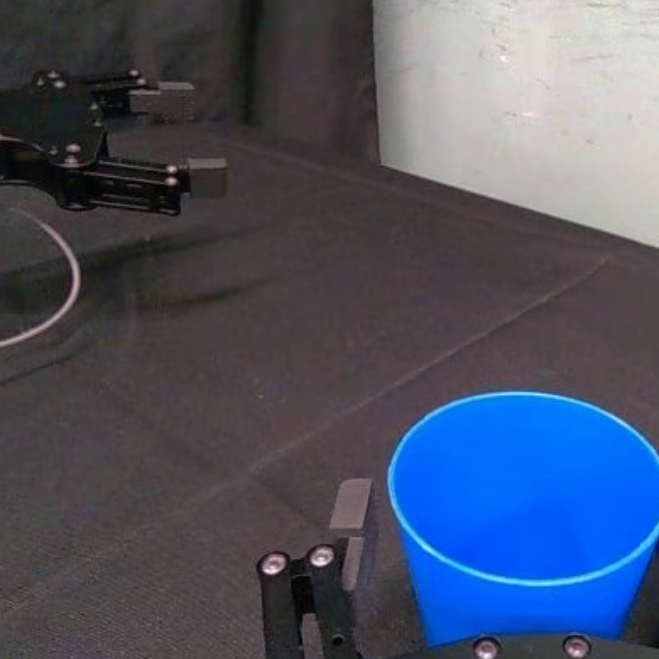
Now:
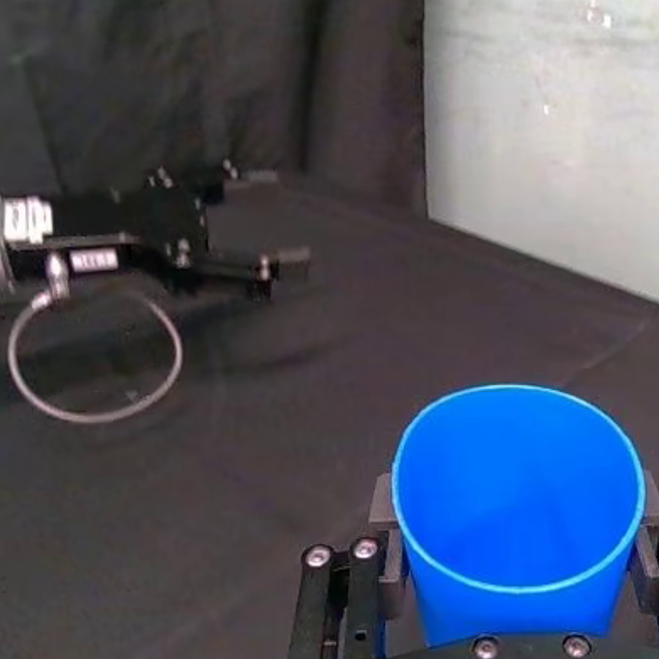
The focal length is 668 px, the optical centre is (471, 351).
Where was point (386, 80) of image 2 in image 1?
[333, 27]
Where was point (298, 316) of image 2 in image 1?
[228, 255]
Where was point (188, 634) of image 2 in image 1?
[64, 581]
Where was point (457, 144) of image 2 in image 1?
[411, 101]
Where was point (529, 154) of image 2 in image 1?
[487, 108]
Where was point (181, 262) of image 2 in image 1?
[69, 164]
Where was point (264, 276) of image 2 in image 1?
[170, 183]
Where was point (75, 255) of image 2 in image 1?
out of view
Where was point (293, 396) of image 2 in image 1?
[215, 331]
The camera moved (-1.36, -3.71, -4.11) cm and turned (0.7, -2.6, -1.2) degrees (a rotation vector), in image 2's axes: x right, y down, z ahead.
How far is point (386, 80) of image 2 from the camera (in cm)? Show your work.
Match in image 1: (333, 27)
Lens distortion: small
With the camera's turn undone = (333, 27) rotated by (-0.7, 2.6, 1.2) degrees = (372, 37)
Parallax in y = 37 - 80 = -43 px
Pixels from centre = 37 - 351 = -314 px
Depth = (focal length * move down - pixels from centre * move ahead) / parallax = (668 * (-3.71) - (-314) * (-4.11)) / (-43) = (-2478.28 - 1290.54) / (-43) = -3768.82 / (-43) = 87.6 cm
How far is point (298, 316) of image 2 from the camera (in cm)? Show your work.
Match in image 1: (228, 255)
Lens distortion: small
With the camera's turn undone = (228, 255) rotated by (-0.7, 2.6, 1.2) degrees = (264, 260)
Parallax in y = 260 - 316 = -56 px
Pixels from centre = 260 - 351 = -91 px
Depth = (focal length * move down - pixels from centre * move ahead) / parallax = (668 * (-3.71) - (-91) * (-4.11)) / (-56) = (-2478.28 - 374.01) / (-56) = -2852.29 / (-56) = 50.9 cm
